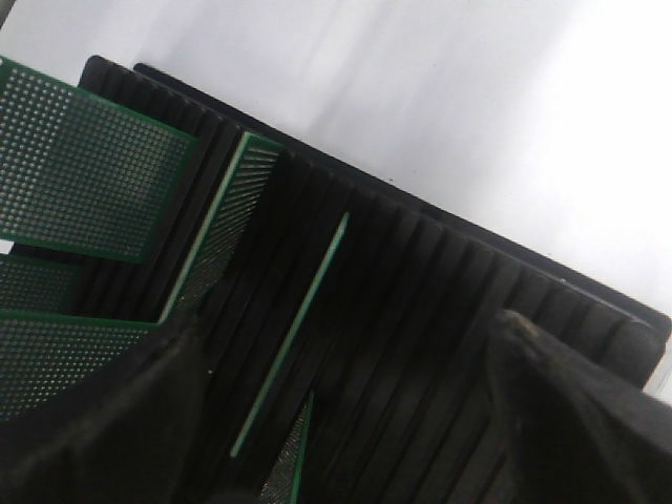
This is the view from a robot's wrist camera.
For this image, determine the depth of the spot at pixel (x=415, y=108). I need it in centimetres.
About 22.9 centimetres
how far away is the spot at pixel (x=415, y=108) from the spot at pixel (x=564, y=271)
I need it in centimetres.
About 9.2 centimetres
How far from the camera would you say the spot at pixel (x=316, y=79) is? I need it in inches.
About 9.7 inches
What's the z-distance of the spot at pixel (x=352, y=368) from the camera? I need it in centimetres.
About 18.9 centimetres
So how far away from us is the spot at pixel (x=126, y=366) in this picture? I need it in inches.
About 3.4 inches
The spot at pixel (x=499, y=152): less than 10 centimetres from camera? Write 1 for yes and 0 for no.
0
